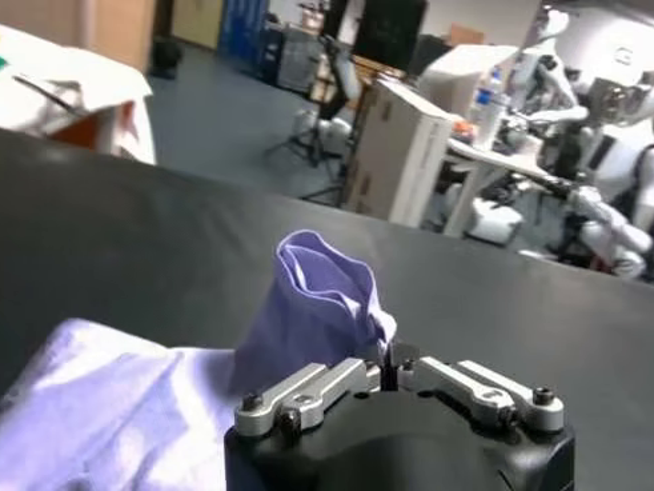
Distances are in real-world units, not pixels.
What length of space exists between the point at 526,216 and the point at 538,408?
4.05 metres

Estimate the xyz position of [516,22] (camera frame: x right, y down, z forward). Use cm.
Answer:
(277.5, -327.0, 615.3)

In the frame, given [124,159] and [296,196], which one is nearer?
[124,159]

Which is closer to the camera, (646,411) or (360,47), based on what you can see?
(646,411)

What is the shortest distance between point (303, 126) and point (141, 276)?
3.71 meters

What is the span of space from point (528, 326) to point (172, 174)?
491 mm

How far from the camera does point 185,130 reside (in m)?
3.36

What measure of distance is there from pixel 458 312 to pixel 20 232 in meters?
0.43

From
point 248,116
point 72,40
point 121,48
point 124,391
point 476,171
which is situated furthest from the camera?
point 248,116

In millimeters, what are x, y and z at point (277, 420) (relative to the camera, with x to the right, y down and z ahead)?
(-18, 65, 163)

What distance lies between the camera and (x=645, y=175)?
5.626 feet

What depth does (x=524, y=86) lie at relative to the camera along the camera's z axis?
8.330 ft

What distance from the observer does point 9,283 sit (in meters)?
0.35

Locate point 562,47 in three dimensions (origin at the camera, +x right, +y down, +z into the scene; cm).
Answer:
(340.0, -285.2, 598.6)

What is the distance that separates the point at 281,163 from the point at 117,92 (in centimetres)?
237.0

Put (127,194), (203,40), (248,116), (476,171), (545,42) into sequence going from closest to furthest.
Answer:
1. (127,194)
2. (476,171)
3. (545,42)
4. (248,116)
5. (203,40)

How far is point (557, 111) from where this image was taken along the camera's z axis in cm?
253.1

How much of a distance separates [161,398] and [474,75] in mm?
2459

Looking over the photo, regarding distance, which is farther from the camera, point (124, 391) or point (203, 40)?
point (203, 40)

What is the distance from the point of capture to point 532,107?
263.0 cm

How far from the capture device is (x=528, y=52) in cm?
245.5

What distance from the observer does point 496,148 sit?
1519 millimetres

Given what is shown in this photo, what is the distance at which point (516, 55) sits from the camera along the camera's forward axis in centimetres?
235.2
